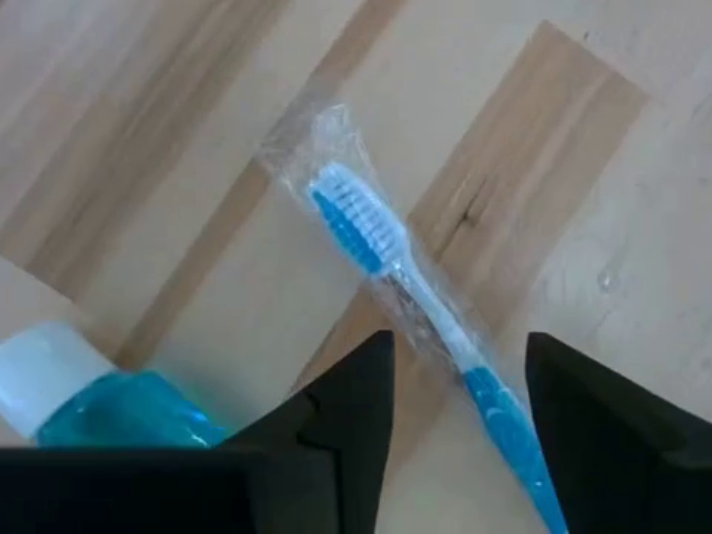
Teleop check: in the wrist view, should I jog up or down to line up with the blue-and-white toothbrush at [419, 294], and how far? up 3 mm
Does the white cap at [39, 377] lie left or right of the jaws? left
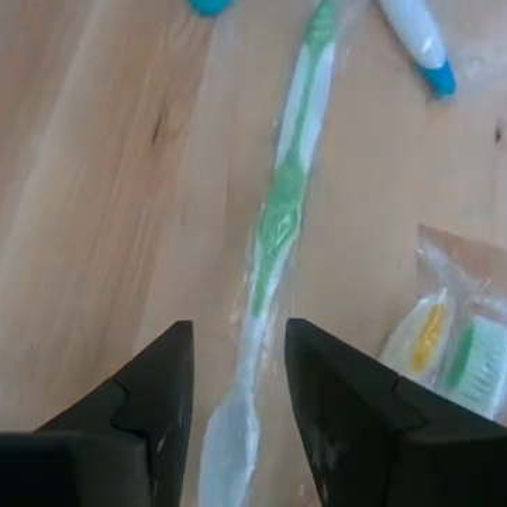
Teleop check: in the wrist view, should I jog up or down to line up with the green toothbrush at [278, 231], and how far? up 13 mm
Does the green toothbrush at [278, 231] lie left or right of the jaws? right
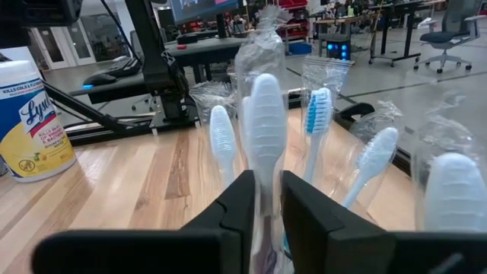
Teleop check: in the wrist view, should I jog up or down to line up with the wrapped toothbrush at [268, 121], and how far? up 28 mm
